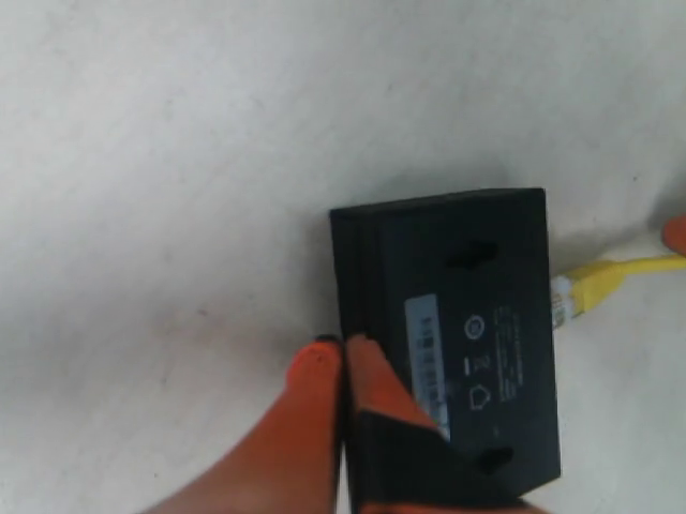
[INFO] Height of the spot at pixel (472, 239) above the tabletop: 32 mm
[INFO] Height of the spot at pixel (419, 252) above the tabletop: 31 mm
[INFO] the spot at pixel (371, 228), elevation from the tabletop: 28 mm
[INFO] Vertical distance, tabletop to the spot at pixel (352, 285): 16 mm
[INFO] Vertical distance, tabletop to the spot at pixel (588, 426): 0 mm
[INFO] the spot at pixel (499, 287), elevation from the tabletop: 32 mm
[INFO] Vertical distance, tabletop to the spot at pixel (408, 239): 31 mm
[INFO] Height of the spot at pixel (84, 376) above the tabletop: 0 mm
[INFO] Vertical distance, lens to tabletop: 130 mm
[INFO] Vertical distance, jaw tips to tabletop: 26 mm
